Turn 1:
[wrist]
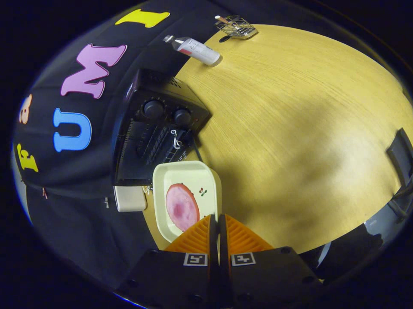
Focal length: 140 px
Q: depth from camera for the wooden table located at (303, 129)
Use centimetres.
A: That's 17.6 centimetres.
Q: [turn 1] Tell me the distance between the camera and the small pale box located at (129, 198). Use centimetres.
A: Approximately 55.8 centimetres.
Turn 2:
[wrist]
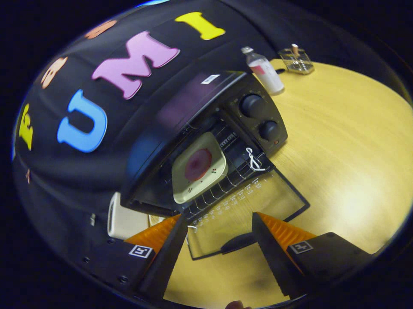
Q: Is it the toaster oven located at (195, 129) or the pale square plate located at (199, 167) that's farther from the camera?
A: The farther one is the pale square plate.
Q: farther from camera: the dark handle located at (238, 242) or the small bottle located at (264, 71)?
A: I'd go with the small bottle.
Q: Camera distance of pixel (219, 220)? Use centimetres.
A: I'd say 27.2 centimetres.
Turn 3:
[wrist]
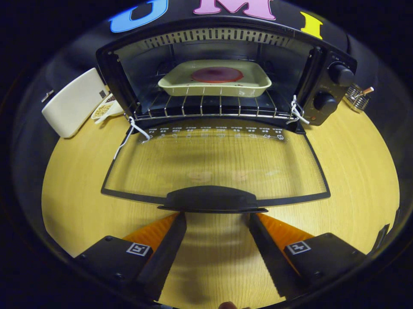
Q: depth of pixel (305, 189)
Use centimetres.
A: 15.4 centimetres from the camera.
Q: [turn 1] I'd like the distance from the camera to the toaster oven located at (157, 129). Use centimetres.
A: The toaster oven located at (157, 129) sits about 28.5 centimetres away.
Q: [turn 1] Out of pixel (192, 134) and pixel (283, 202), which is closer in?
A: Pretty sure it's pixel (283, 202).
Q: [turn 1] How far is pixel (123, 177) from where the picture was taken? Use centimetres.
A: The camera is 35.4 centimetres from pixel (123, 177).
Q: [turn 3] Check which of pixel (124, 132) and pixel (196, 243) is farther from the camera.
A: Looks like pixel (124, 132).
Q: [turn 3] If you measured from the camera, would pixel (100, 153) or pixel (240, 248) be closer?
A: Pixel (240, 248) is the nearer one.
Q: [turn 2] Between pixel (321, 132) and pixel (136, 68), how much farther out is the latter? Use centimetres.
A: About 21.8 centimetres further away.
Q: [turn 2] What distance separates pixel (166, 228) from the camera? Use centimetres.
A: Depth: 10.7 centimetres.
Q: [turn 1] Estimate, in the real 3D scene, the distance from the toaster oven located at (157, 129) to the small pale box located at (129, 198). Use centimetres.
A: Just about 47.3 centimetres.
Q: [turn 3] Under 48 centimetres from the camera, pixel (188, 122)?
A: Yes
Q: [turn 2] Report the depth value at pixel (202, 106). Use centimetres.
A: Maybe 16.3 centimetres.
